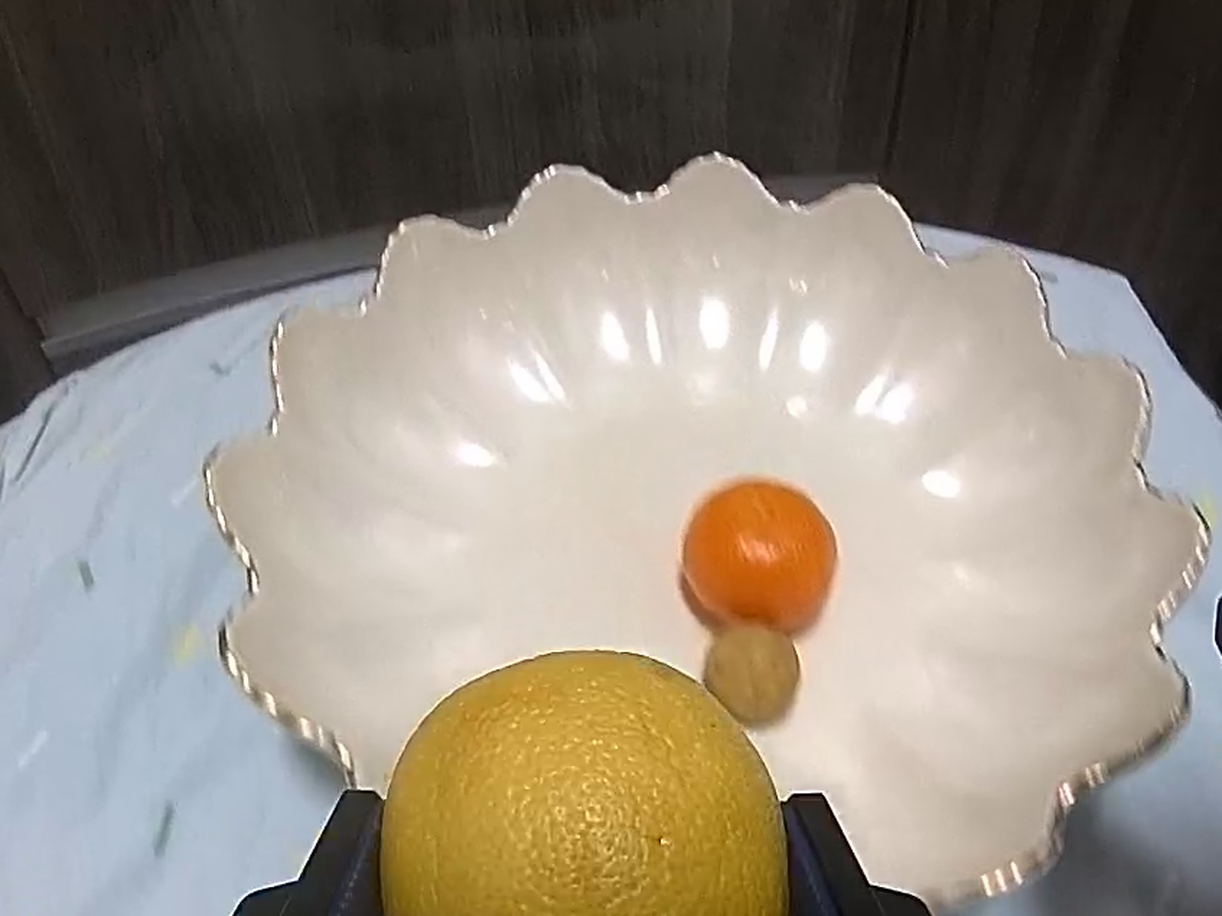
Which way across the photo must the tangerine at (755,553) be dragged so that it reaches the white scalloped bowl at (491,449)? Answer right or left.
left
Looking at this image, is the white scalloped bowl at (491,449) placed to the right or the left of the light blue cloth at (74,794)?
right
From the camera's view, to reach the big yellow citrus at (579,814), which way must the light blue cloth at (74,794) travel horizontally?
right
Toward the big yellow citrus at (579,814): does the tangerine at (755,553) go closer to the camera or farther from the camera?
closer
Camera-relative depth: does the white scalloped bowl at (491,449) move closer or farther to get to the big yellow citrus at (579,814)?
closer
